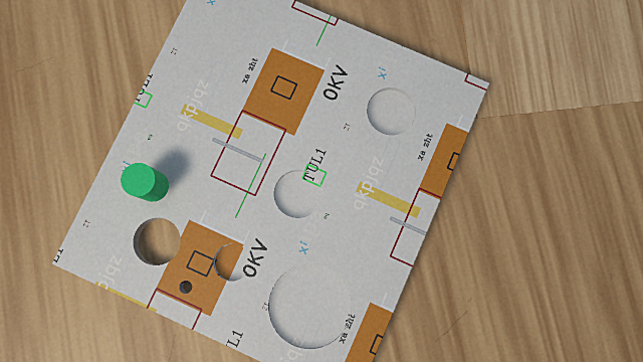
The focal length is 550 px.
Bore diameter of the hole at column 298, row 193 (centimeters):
2.9
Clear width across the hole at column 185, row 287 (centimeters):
0.8
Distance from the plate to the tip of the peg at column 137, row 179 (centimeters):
2.8
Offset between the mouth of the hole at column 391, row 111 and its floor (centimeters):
0.6
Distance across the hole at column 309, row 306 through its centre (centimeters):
4.8
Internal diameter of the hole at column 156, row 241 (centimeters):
2.8
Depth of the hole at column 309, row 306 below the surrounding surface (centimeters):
0.4
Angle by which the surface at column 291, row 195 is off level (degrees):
0
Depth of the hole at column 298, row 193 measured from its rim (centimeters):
0.5
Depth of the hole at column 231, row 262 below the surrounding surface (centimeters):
0.6
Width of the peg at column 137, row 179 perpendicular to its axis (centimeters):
1.9
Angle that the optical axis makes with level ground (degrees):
82
